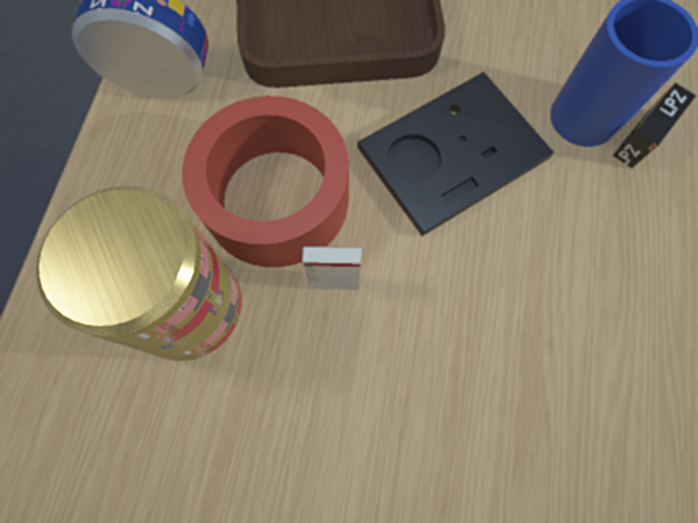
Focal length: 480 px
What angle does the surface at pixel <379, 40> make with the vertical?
90°
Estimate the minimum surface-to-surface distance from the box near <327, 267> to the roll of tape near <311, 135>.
12 mm
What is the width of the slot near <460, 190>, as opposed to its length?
9 mm
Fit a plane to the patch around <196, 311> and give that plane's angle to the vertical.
0°
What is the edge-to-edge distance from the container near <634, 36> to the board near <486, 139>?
19 mm
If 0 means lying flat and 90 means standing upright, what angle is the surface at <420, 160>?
0°
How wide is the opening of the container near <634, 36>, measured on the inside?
46 mm
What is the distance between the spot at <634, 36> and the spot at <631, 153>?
78 mm
